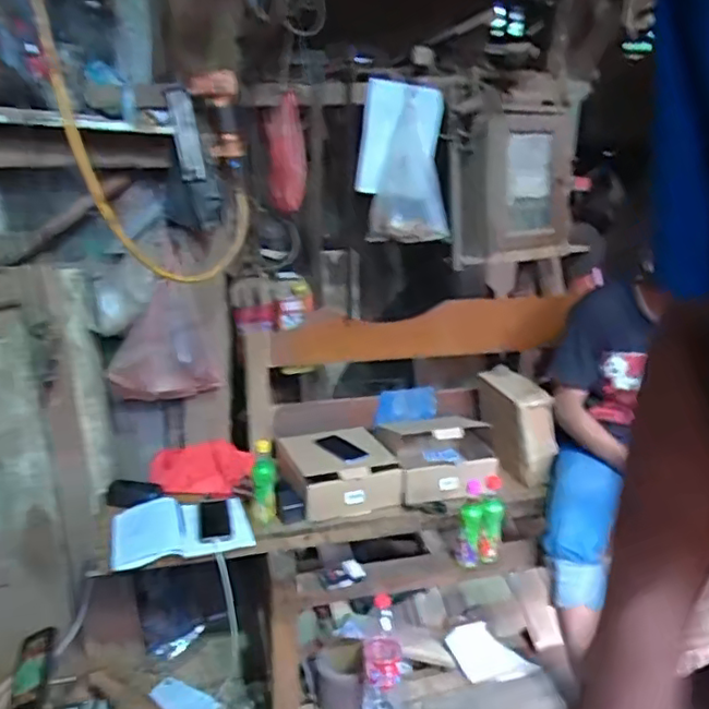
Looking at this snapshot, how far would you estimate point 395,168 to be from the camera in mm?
1668

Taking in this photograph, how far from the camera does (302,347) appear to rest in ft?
5.952

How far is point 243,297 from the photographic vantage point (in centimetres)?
182.9

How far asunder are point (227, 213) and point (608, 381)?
3.476ft

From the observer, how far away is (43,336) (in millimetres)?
1439

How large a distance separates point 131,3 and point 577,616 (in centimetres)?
176.4

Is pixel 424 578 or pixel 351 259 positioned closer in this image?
pixel 424 578

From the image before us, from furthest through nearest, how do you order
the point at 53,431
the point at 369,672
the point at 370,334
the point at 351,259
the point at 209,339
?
the point at 351,259
the point at 370,334
the point at 209,339
the point at 53,431
the point at 369,672

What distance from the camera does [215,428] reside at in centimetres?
191.3

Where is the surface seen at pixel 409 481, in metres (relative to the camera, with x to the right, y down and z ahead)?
(0.138, 0.317, 1.610)

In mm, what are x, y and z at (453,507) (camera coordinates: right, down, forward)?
(250, 386, 1625)

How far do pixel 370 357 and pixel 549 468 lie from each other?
584 millimetres

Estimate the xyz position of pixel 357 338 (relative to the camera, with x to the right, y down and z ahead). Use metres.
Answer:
(0.009, -0.046, 1.859)

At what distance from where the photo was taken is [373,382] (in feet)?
8.465

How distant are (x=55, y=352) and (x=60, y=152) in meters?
0.469

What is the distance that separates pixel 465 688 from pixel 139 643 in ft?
2.809

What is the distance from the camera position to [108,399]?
67.75 inches

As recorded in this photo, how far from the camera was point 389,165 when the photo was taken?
165.3cm

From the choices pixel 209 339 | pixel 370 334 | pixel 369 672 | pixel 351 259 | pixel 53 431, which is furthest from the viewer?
pixel 351 259

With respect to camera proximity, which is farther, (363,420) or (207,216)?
(363,420)

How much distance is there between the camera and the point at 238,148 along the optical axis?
5.146 feet

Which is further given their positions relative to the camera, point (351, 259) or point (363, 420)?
point (351, 259)

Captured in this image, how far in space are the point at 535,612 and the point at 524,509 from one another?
0.426 meters
